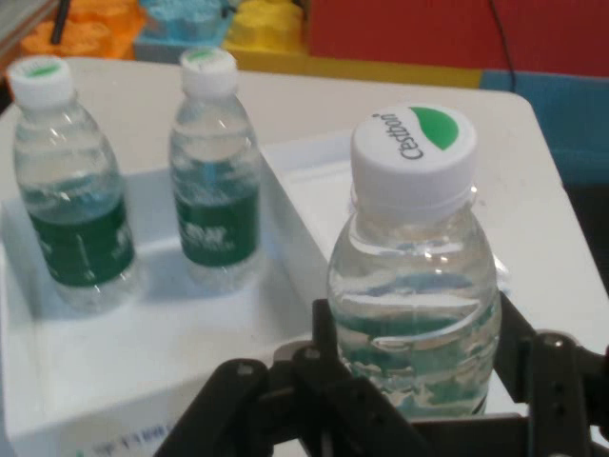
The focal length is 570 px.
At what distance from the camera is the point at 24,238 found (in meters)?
0.43

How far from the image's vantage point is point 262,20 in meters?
1.02

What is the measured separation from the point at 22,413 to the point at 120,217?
137 millimetres

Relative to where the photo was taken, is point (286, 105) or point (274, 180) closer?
point (274, 180)

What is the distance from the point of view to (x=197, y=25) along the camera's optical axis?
1.00 m

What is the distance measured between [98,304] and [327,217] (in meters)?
0.18

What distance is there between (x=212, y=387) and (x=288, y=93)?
2.011 feet

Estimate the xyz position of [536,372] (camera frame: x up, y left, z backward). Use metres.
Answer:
(-0.029, -0.047, -0.117)

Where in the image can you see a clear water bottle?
(415, 286)

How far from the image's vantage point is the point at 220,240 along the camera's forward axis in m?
0.40

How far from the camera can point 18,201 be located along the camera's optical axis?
0.41 metres

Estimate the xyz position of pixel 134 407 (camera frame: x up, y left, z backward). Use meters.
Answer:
(-0.092, 0.087, -0.296)

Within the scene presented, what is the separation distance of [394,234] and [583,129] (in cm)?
106.2

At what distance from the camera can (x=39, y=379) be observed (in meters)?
0.38

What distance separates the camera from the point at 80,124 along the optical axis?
34.5 cm

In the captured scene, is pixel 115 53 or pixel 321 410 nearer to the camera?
pixel 321 410

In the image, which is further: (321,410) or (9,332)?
(9,332)

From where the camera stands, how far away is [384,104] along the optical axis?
2.291 feet
